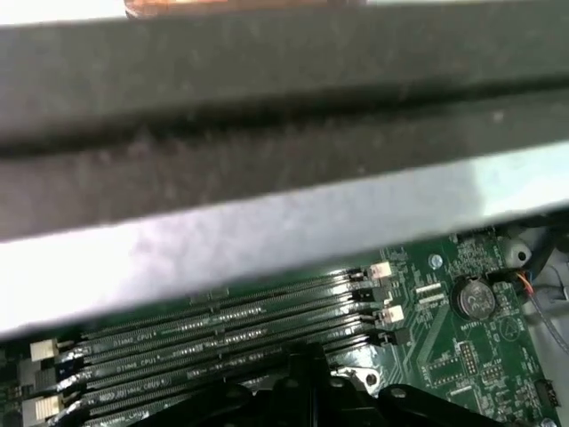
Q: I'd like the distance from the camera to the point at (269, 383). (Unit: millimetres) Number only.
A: 158
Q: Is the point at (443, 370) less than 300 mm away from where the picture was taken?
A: Yes.
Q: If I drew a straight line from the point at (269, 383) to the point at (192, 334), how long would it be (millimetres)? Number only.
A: 42
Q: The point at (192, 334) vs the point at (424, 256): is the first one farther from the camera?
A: No.
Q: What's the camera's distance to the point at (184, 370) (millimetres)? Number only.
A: 153
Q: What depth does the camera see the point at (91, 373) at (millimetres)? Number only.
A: 145
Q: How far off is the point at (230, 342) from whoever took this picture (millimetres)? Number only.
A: 159
